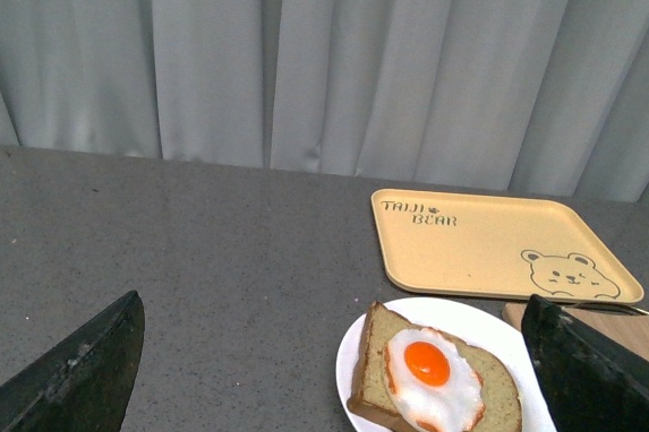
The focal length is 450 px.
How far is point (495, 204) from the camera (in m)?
0.712
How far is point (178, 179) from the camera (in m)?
0.715
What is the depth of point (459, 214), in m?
0.682
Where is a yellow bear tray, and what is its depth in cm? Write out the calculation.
Pixel: (449, 243)
Edge pixels: (380, 239), (613, 255)
Apparent size = √((613 - 380)² + (255 - 239)²) = 234 px
Real size ≈ 31.5 cm
Distance = focal length × real size / apparent size = 450 × 31.5 / 234 = 60.6 cm
